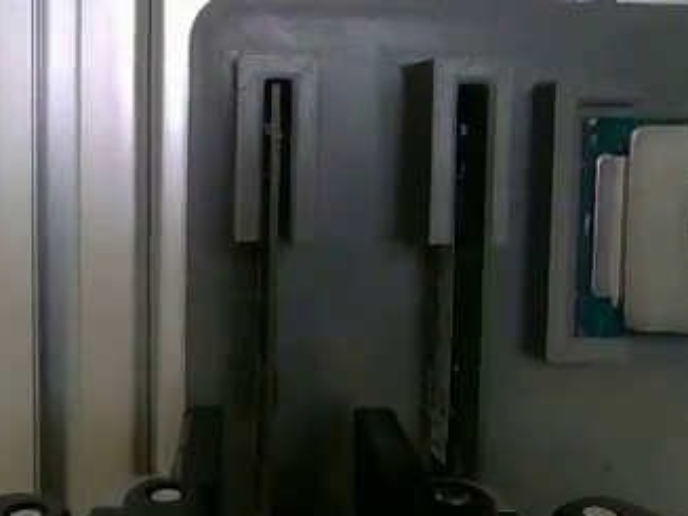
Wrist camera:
Input: I'd like the distance from the camera to the grey holder at (354, 295). Answer in a sentence.
Output: It's about 18.1 cm away.
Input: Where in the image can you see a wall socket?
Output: The camera can't see the wall socket from here.
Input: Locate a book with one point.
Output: The camera can't see the book from here.
Input: Estimate the camera's range to the ram at (274, 272). Tell me briefly.
Output: Approximately 16.2 cm.
